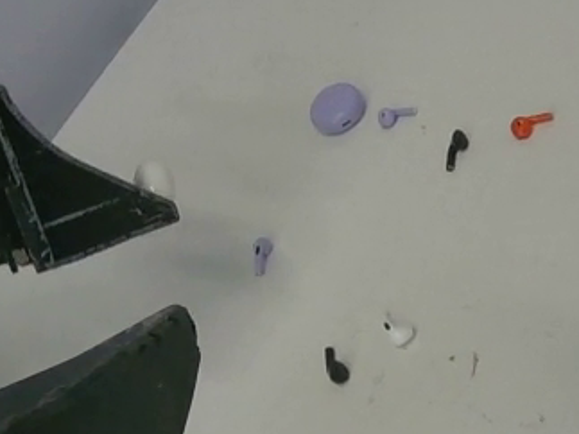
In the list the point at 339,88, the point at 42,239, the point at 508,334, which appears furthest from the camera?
the point at 339,88

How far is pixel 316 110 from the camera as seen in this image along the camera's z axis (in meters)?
0.620

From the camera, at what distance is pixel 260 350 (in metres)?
0.528

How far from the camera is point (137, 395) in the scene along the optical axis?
11.8 cm

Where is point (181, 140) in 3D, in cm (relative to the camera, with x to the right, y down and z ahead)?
(-10.5, -7.6, 73.2)

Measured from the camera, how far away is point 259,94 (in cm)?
70.7

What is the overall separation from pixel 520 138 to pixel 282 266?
211mm

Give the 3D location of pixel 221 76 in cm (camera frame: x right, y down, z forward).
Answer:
(-6.9, -14.8, 76.1)

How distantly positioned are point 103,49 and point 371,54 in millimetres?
478

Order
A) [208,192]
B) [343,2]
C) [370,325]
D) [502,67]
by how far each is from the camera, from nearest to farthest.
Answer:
[370,325] → [502,67] → [208,192] → [343,2]

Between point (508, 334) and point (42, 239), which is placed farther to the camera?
point (508, 334)

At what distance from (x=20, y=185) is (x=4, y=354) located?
352mm

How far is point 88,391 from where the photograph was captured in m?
0.102

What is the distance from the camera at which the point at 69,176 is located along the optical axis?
405mm

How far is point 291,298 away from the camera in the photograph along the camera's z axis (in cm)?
54.0

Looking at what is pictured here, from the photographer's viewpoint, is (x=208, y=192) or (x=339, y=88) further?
(x=208, y=192)

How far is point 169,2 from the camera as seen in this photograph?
916mm

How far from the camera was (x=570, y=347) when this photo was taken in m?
0.400

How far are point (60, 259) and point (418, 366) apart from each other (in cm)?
22.6

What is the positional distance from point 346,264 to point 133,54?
18.87 inches

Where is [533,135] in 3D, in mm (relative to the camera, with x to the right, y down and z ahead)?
(182, -61, 502)

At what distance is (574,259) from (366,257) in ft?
0.513
